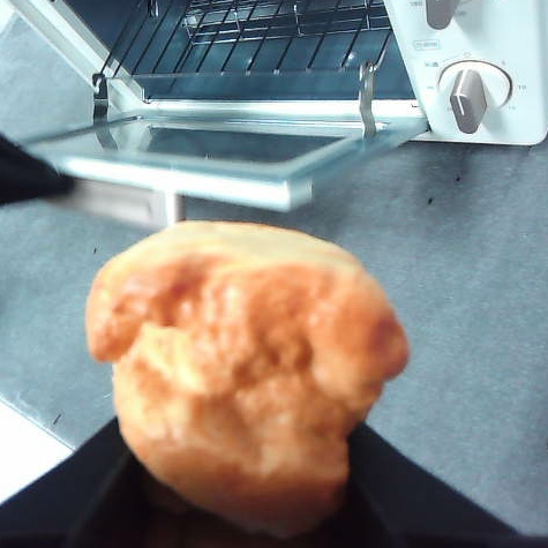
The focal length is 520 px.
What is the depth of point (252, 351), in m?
0.073
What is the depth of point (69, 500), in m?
0.074
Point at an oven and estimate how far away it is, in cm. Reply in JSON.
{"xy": [511, 42], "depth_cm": 24.5}
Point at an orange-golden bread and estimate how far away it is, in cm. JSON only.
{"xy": [246, 363], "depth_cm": 7.3}
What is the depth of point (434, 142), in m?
0.370
